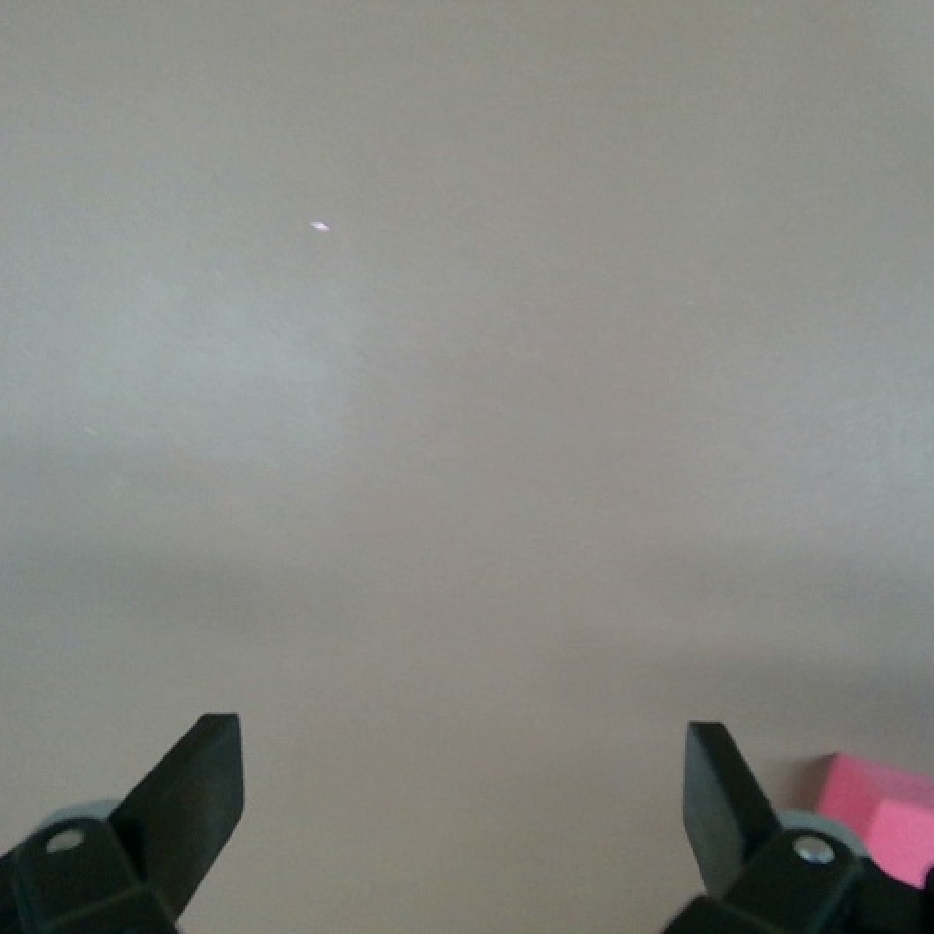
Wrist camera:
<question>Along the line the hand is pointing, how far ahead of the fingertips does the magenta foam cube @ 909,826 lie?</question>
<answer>The magenta foam cube @ 909,826: 23.3 cm.</answer>
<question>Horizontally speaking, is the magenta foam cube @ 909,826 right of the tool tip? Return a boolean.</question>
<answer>true</answer>
